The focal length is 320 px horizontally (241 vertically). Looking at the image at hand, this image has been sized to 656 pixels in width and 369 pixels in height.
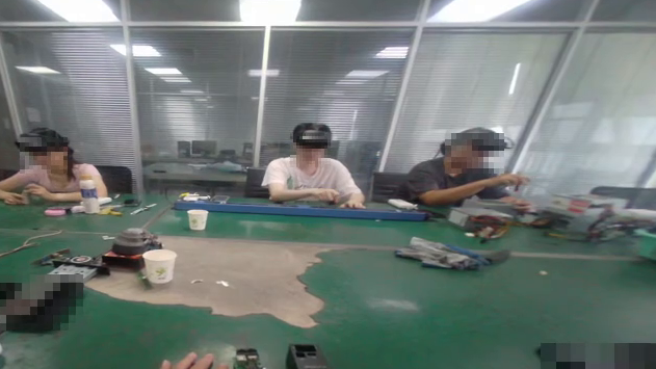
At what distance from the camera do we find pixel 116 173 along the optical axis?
177.3 centimetres

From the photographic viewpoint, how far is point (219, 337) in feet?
1.51

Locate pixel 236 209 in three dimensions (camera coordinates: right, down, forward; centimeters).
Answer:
(-40.2, 13.9, 141.9)

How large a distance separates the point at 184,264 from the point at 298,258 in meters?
0.33

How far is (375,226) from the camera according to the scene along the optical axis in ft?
4.93

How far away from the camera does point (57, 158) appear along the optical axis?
1.59 m

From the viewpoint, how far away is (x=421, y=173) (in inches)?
91.97

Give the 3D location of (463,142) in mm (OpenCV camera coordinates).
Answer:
(808, -316, 2564)

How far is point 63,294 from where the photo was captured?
487 mm

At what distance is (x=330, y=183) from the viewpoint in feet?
6.92

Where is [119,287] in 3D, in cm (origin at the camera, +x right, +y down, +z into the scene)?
(-43.6, 28.3, 56.5)

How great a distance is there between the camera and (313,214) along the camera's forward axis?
1519mm

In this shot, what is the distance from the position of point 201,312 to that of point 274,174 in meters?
1.43

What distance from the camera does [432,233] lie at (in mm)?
1519

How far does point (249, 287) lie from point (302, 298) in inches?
4.84
